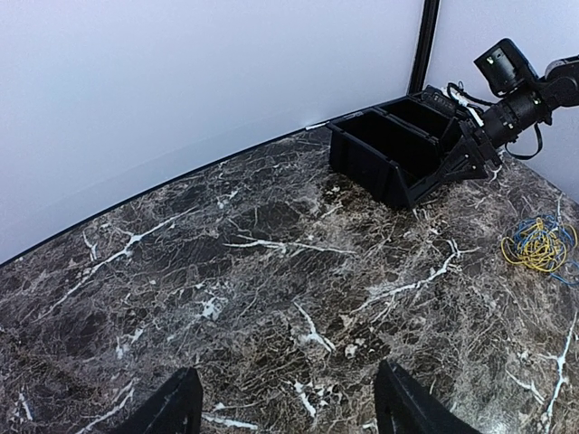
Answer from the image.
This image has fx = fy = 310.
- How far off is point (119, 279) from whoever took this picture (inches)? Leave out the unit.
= 14.1
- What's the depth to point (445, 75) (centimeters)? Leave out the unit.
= 70.5
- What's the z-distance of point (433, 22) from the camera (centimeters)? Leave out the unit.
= 63.8
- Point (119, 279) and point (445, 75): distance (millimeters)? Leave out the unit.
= 877
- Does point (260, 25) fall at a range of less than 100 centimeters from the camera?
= yes
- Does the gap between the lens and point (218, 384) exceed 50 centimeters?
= no
